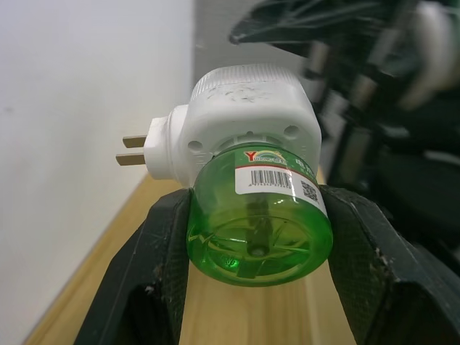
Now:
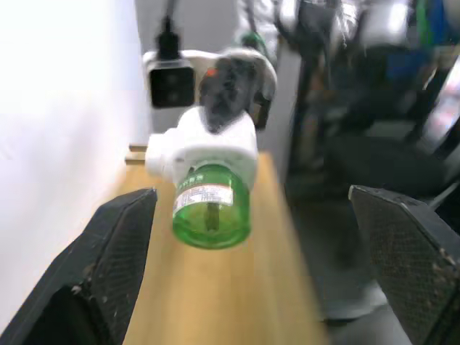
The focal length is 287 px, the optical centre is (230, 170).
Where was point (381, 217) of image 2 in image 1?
on the gripper
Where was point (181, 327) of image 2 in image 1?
out of view
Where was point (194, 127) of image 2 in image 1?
moved
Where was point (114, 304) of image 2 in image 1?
on the gripper
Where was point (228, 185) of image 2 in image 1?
moved
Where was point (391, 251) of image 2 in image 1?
on the gripper
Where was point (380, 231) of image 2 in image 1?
on the gripper
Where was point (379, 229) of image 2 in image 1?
on the gripper
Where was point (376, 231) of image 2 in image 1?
on the gripper
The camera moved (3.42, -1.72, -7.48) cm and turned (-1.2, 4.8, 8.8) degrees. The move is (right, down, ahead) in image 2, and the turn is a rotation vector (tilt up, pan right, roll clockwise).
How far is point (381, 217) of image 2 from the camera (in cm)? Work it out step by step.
Match in image 1: it moves with the camera, so can't triangulate
Depth ≈ 8.4 cm
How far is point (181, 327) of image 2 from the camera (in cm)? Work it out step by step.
Match in image 1: out of view, so can't triangulate
Depth ≈ 30.6 cm
